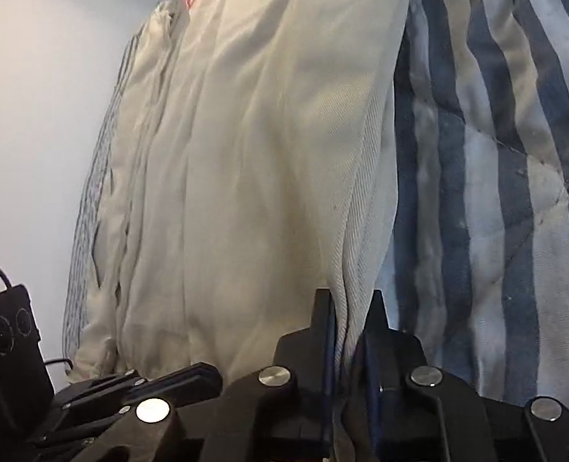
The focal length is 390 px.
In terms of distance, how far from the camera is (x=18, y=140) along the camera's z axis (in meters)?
0.66

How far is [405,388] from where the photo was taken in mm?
75

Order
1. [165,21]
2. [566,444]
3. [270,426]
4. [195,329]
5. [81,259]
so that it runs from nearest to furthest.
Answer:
[566,444] → [270,426] → [195,329] → [165,21] → [81,259]

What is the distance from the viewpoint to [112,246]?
35.2 cm

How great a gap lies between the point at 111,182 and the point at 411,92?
14.51 inches

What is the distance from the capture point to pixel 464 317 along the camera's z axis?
115 mm

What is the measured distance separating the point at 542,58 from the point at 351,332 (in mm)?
107

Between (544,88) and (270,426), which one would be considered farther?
(544,88)

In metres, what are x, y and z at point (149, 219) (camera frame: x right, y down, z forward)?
(-0.106, -0.008, 0.296)

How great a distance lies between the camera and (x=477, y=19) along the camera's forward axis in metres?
0.12

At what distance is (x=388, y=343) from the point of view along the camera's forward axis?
0.09 meters

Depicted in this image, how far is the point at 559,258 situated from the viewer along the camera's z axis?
92mm

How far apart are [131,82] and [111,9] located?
514mm

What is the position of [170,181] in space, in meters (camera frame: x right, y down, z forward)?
(-0.085, -0.035, 0.281)

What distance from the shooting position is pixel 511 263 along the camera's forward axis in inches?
4.12

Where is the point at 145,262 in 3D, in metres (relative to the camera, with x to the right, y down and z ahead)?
(-0.106, 0.025, 0.284)

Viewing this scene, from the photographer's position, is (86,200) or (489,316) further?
(86,200)

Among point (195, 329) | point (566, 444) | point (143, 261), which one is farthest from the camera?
point (143, 261)

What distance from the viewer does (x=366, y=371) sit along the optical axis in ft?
0.28

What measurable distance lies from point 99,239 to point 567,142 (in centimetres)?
41.9

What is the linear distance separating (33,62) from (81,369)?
0.68 meters

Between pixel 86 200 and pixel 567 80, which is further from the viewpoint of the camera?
pixel 86 200

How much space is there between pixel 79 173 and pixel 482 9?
2.539ft
